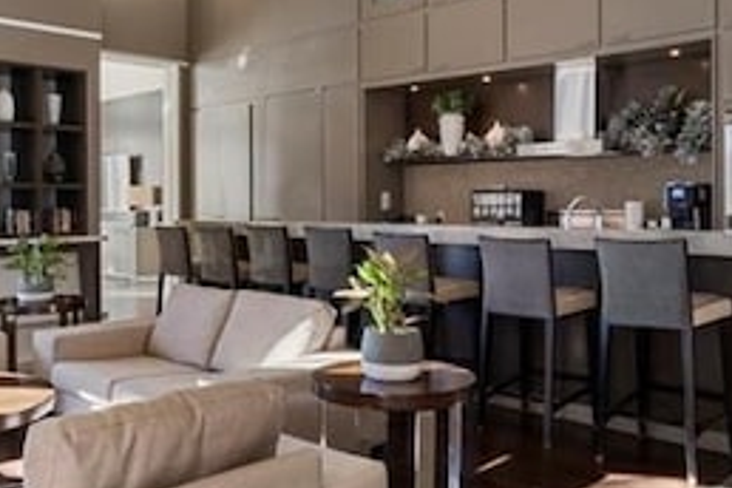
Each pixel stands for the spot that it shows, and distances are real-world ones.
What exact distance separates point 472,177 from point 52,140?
13.2 feet

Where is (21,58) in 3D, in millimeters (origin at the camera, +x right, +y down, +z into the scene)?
(-3176, -1715, 7185)

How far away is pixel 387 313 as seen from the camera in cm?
294

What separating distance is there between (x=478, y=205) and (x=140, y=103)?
24.0ft

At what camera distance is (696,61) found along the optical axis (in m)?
6.12

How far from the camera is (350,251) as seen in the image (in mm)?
5228

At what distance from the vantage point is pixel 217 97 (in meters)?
9.21

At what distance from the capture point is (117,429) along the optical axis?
169cm

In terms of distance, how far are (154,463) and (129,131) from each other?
38.7 feet

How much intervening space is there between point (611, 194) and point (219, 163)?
4.53 metres

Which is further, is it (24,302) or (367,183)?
(367,183)

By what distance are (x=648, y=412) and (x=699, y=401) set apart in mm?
256

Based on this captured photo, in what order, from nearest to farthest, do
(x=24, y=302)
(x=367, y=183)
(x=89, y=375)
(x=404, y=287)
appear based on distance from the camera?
(x=404, y=287) < (x=89, y=375) < (x=24, y=302) < (x=367, y=183)

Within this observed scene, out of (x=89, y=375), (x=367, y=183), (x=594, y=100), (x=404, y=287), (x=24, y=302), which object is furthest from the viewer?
(x=367, y=183)

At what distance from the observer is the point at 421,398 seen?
8.87 feet

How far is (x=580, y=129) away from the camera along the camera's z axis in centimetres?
629

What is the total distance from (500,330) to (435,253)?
2.04 feet

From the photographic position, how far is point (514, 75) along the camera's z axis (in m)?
7.01

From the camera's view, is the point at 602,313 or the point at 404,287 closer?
the point at 404,287

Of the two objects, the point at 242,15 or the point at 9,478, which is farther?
the point at 242,15

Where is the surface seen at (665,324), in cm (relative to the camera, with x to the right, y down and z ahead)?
(134, 35, 377)

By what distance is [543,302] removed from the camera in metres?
4.16

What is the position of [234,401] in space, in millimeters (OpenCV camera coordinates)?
(-317, 369, 1918)
